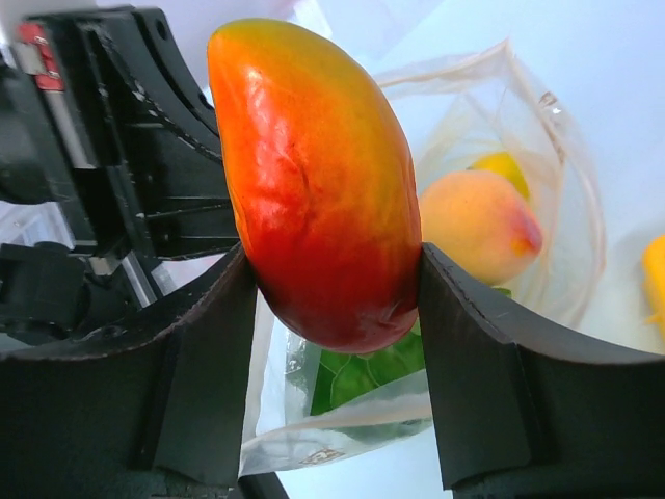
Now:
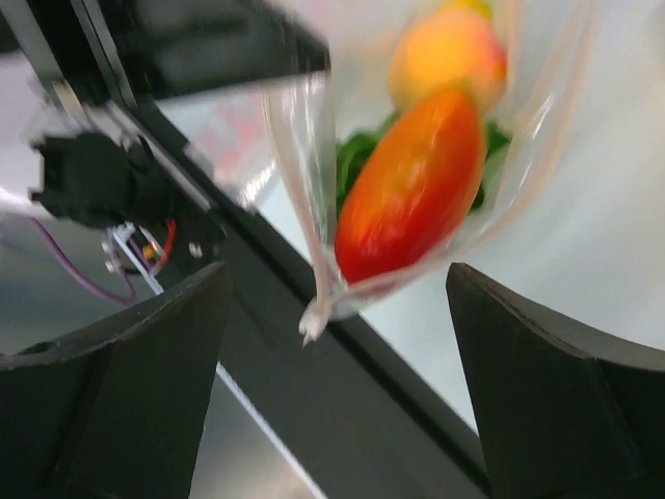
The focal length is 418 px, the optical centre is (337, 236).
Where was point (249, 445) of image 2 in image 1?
out of view
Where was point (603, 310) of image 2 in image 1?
out of view
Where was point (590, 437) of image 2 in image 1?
on the gripper
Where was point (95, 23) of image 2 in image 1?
moved
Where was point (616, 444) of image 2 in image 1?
on the gripper
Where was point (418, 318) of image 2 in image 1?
out of view
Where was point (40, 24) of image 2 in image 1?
moved
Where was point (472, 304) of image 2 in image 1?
on the gripper
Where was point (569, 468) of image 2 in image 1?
on the gripper
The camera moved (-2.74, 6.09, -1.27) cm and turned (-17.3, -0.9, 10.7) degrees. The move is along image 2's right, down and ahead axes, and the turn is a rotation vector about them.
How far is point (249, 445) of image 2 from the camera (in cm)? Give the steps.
Same point in image 1: out of view, so can't triangulate
Estimated depth ≈ 41.4 cm
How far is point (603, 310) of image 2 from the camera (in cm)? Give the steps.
Same point in image 1: out of view, so can't triangulate
Estimated depth ≈ 33.7 cm
